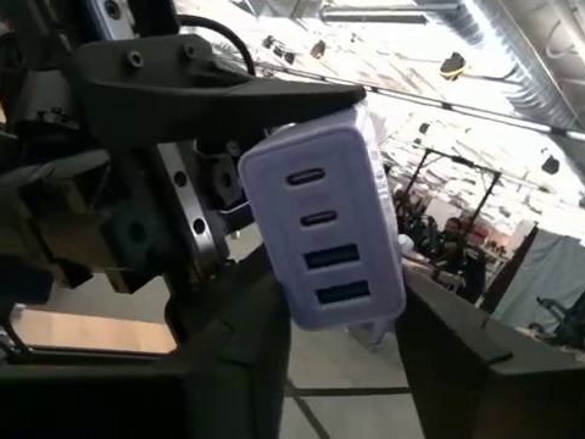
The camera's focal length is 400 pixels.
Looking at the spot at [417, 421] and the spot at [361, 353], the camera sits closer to the spot at [417, 421].
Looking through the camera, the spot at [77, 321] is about 0.71 m away.
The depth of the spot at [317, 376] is 2.60 m.
